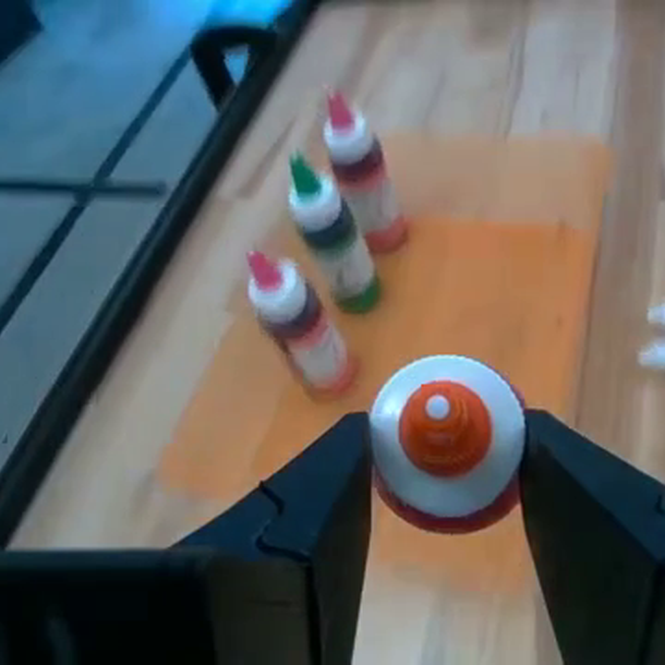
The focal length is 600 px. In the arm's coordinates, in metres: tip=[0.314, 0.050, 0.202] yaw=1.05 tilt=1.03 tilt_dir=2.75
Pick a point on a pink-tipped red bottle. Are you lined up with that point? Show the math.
Pink-tipped red bottle: pixel (351, 145)
Going straight down, the gripper lands at: (450, 443)
Gap right in the picture ≈ -0.060 m
Gap up in the picture ≈ 0.260 m
Picture right, in the arm's axes = (cos(yaw), sin(yaw)) = (cos(1.05), sin(1.05)) = (0.498, 0.867)
Picture up, in the arm's axes = (-sin(yaw), cos(yaw)) = (-0.867, 0.498)
Move = gap right × picture right + gap up × picture up = -0.060 × (0.498, 0.867) + 0.260 × (-0.867, 0.498) = (-0.255, 0.077) m
New position = tip + move = (0.314, 0.050) + (-0.255, 0.077) = (0.059, 0.127) m
Distance to move = √((-0.255)² + 0.077²) = 0.266 m
Lined up (within 0.02 m)? 0.266 ≥ 0.02, so no
